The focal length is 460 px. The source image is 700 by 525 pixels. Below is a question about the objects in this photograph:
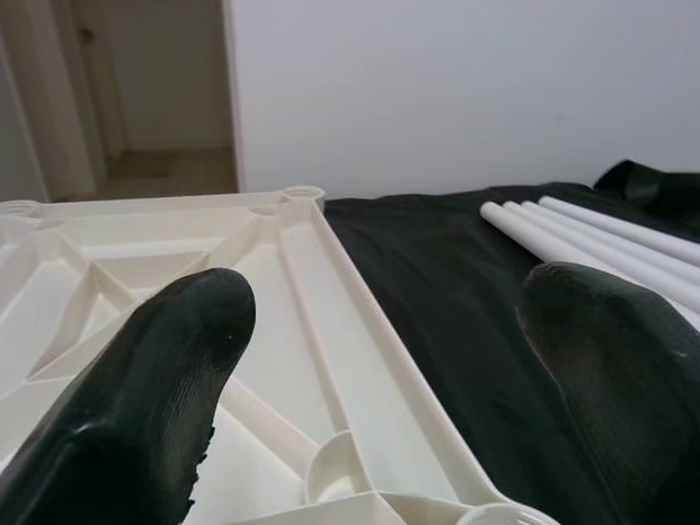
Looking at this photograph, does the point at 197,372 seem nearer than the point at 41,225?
Yes

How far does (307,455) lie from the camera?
22.6 cm

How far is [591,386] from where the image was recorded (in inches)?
2.97

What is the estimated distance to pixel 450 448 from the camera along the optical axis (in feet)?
0.72

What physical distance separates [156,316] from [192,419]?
0.02 m

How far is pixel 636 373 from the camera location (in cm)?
6.6

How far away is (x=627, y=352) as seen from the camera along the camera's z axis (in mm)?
68

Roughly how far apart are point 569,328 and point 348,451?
16.2 centimetres

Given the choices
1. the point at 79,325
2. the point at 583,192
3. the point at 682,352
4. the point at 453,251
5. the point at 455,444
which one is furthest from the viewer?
the point at 583,192

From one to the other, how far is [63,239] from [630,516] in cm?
44.3

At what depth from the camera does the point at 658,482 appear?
6.2 centimetres

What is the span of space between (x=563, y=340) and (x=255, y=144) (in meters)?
0.59

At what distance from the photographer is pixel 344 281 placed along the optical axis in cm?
38.9

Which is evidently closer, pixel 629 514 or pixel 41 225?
pixel 629 514

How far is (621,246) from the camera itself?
1.564ft

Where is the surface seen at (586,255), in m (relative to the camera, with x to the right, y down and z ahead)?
(0.238, -0.007, 0.460)

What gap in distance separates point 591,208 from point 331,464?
1.868 ft

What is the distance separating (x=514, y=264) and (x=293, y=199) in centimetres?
24.3

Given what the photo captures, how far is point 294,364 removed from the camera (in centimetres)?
29.0

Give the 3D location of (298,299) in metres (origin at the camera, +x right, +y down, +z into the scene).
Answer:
(-0.041, 0.029, 0.362)

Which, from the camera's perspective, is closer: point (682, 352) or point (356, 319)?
point (682, 352)

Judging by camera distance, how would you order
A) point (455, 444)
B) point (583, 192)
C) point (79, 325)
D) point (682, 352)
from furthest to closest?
point (583, 192)
point (79, 325)
point (455, 444)
point (682, 352)

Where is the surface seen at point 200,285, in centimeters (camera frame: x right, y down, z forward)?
(-2.8, 0.4, 8.4)
